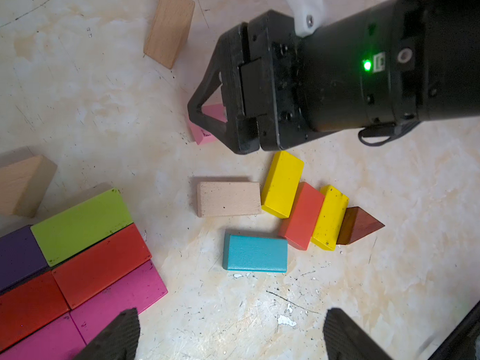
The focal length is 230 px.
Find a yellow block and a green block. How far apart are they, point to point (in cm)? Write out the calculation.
Yellow block: at (278, 196), depth ~ 23.0 cm
Green block: at (87, 223), depth ~ 16.9 cm
Difference across the image ~ 15.4 cm
Depth difference = 23.0 - 16.9 = 6.1 cm
Total distance = sqrt(difference across the image**2 + depth difference**2) = sqrt(15.4**2 + 6.1**2) = 16.6 cm
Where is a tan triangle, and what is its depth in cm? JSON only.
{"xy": [9, 190], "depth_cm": 14.5}
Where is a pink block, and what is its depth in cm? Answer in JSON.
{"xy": [140, 289], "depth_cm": 17.4}
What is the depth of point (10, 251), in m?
0.152
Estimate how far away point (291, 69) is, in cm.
12.9
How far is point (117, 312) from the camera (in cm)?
16.8
